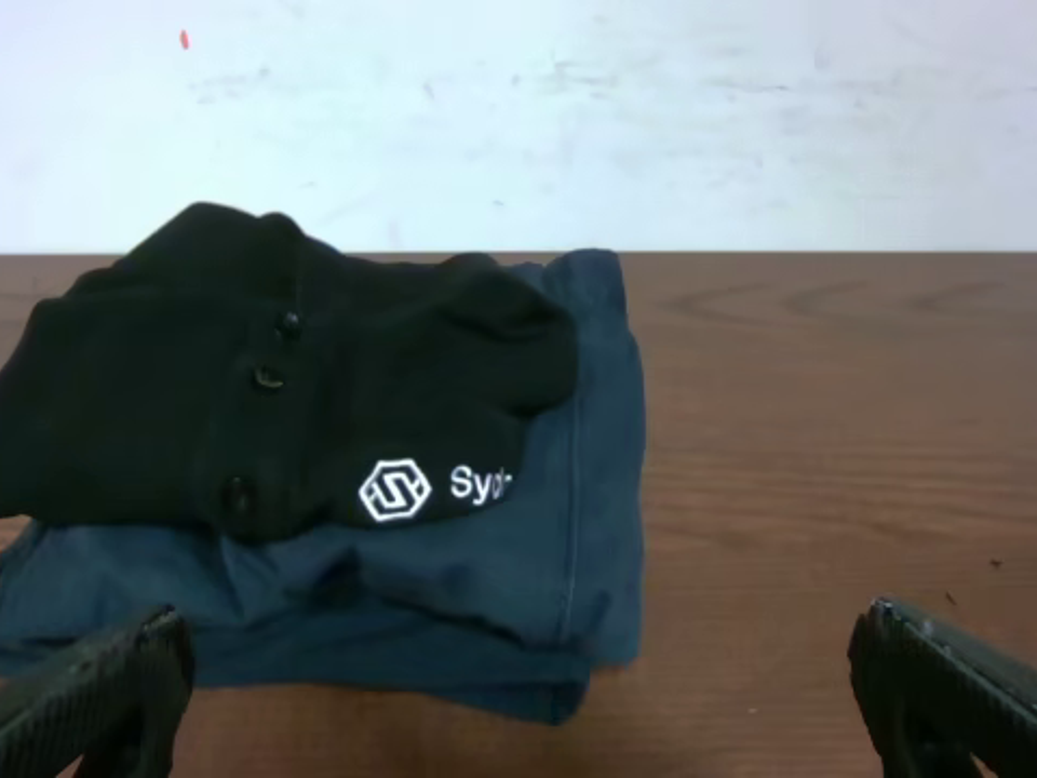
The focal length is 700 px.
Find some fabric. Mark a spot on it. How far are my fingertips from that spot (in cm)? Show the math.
Where the fingertips would meet: at (518, 638), depth: about 9.5 cm
Fabric: at (258, 387), depth: about 25.3 cm
Ahead = object depth - fingertip depth = 25.3 - 9.5 = 15.8 cm
Right of the fingertips: about -9.6 cm
Down from the fingertips: about -3.4 cm
Distance = sqrt(ahead^2 + right^2 + down^2) = sqrt(15.8^2 + (-9.6)^2 + (-3.4)^2) = 18.8 cm
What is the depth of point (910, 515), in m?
0.35
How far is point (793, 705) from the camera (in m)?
0.27
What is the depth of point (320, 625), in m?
0.26
